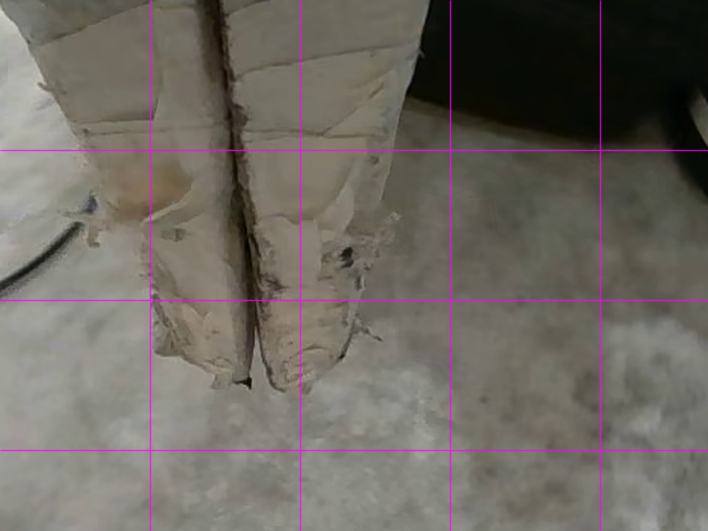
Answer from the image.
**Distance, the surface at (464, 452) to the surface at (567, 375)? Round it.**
Approximately 8 cm.

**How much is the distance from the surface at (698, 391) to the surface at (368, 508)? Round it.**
About 21 cm, straight-line.

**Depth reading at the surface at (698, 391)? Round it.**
Looks like 50 cm.

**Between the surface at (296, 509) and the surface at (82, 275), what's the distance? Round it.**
21 cm or so.

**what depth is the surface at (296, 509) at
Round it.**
Looks like 45 cm.

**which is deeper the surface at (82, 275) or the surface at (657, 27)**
The surface at (82, 275) is further.

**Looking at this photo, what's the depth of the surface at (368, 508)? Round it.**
The surface at (368, 508) sits about 45 cm away.

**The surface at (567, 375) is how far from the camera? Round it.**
Depth: 50 cm.

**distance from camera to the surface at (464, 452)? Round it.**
Looks like 47 cm.

